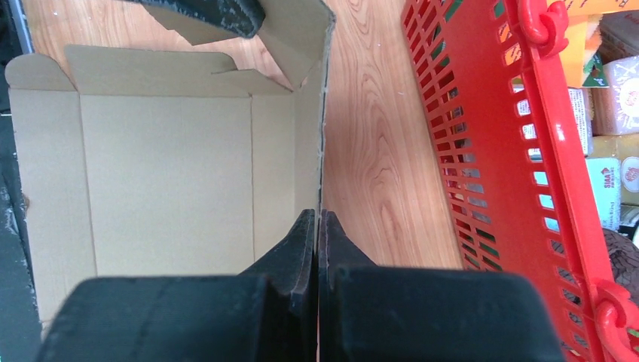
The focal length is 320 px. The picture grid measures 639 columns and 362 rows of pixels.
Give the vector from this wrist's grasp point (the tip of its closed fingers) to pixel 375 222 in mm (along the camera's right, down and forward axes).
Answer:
(79, 35, 249)

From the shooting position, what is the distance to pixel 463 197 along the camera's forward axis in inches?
14.22

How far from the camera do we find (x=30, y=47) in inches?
14.50

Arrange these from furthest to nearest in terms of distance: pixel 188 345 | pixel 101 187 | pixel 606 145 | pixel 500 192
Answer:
pixel 101 187, pixel 606 145, pixel 500 192, pixel 188 345

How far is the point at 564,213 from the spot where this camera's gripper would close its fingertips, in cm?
14.7

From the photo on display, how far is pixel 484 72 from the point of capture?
0.235 m

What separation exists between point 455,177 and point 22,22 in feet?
1.692

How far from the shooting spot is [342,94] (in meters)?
0.391

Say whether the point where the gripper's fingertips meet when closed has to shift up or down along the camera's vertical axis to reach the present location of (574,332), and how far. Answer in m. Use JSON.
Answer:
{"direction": "down", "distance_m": 0.083}

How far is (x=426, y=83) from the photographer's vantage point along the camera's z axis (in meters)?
0.364

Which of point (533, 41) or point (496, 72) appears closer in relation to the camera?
point (533, 41)

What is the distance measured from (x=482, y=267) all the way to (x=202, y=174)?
0.319m

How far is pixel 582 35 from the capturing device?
26.4 cm

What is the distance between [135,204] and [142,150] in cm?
6.2

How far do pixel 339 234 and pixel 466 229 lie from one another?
0.968ft

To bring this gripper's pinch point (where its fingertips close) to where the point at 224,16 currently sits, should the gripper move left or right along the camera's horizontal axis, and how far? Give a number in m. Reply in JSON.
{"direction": "left", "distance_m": 0.024}

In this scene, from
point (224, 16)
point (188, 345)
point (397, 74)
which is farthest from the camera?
point (397, 74)

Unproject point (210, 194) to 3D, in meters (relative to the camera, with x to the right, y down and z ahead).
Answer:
(-0.120, 0.018, 0.367)

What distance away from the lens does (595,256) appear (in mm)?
169

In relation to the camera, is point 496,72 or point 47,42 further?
point 47,42

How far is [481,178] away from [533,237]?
2.79 inches

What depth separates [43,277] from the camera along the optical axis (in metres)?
0.359

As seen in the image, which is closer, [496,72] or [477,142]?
[496,72]

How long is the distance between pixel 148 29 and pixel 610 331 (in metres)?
0.477

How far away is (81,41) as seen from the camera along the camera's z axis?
37.1 centimetres

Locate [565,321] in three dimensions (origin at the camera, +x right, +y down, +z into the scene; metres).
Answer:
(0.169, 0.097, 0.217)

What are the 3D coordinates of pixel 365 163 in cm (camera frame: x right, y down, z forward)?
(6.0, -1.9, 39.5)
